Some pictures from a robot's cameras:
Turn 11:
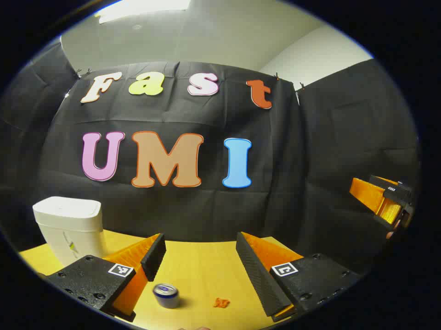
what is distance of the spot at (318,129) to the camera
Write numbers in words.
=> sixty-seven centimetres
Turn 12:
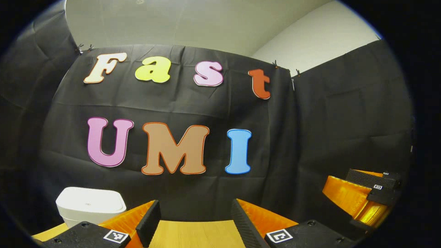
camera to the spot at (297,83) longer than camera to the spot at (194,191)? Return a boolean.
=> true
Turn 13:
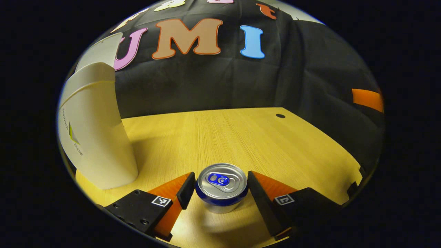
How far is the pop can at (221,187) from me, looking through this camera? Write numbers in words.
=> eleven centimetres
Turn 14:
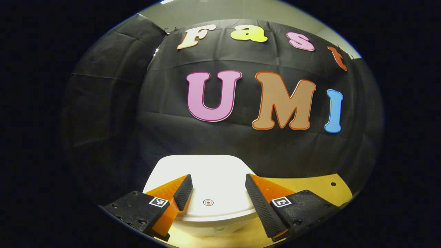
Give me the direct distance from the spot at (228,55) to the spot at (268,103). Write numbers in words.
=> thirty-six centimetres
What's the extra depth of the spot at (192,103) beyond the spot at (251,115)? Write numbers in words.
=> eight centimetres
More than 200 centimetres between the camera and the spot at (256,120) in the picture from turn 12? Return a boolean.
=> false
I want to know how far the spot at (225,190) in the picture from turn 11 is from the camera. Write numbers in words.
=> sixty-eight centimetres
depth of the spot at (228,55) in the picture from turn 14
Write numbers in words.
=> forty-eight centimetres
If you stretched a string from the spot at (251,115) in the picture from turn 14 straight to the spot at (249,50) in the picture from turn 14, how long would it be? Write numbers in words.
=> forty-one centimetres
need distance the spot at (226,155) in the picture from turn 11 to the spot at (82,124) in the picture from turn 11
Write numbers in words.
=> ninety centimetres
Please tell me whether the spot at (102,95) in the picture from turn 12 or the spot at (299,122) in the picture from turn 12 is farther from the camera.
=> the spot at (299,122) in the picture from turn 12
